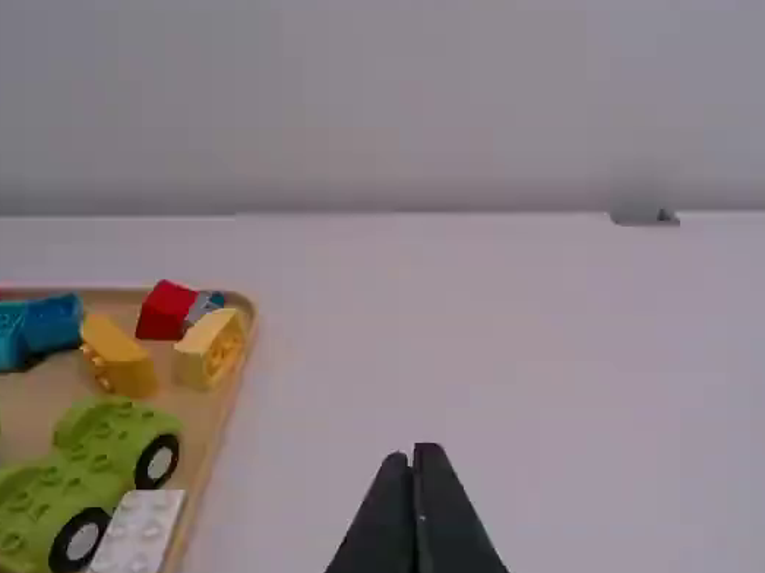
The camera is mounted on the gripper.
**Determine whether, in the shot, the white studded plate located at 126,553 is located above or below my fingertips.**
Below

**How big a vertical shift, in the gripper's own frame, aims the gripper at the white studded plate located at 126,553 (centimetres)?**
Down: 15.7 cm

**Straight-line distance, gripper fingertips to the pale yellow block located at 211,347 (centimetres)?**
Roughly 28.6 cm

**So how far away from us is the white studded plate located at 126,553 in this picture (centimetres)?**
Roughly 25.9 cm

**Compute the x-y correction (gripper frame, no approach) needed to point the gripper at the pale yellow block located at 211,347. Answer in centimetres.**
Left: 12.4 cm / down: 12.4 cm

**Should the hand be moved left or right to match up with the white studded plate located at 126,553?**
Left

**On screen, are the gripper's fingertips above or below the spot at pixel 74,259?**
Below

